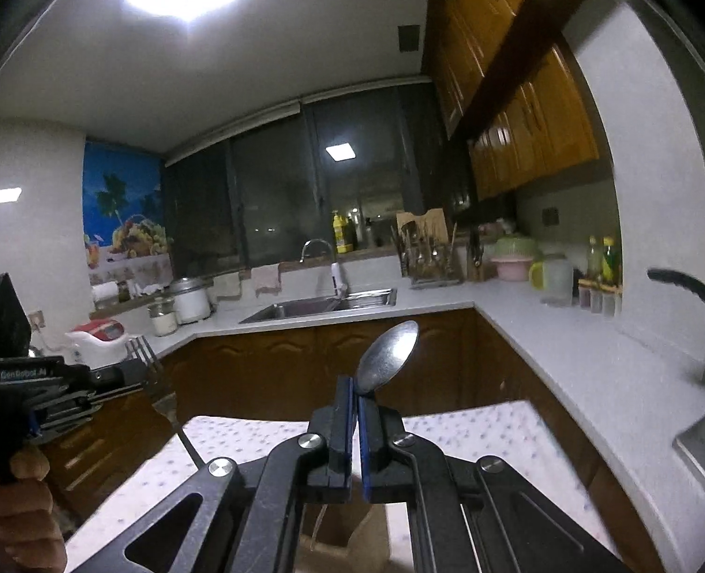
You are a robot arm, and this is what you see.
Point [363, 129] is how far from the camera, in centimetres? around 181.0 centimetres
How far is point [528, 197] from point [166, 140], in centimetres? around 269.5 centimetres
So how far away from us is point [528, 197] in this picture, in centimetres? around 146.0 centimetres
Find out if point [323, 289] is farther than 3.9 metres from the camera no
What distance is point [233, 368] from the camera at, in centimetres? around 139.3 centimetres
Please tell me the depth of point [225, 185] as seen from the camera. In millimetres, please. around 2025 millimetres
